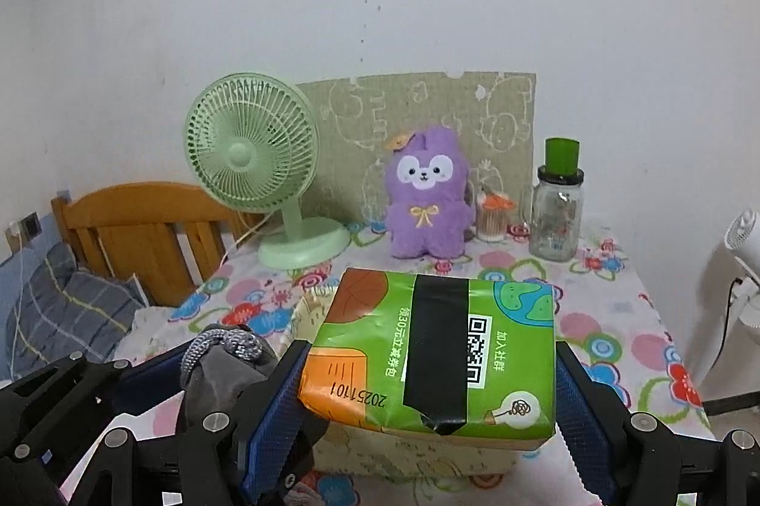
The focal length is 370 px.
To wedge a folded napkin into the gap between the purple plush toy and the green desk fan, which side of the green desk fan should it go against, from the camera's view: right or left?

right

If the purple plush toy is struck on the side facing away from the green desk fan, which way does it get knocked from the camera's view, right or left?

left

